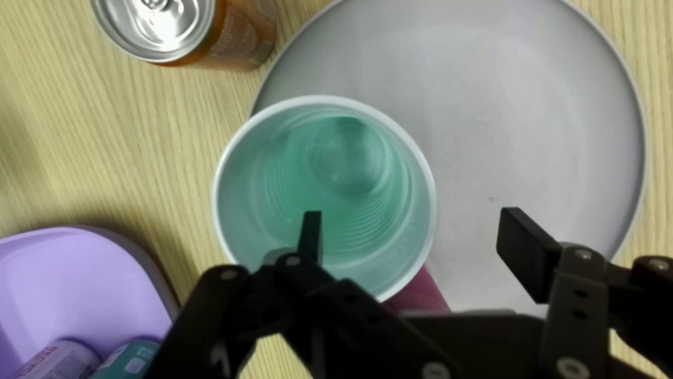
Prompt: Depth estimate for point (x=90, y=349), please. Use inches. Leave out the unit.
Response: 12.6

Prompt: I'm wondering how far point (x=374, y=178) is from the grey plate at (x=505, y=105). Use inches. Leave out the unit.
Response: 3.9

Prompt: please estimate depth for the grey plate at (x=505, y=105)
Use inches. Leave out the unit.
Response: 10.0

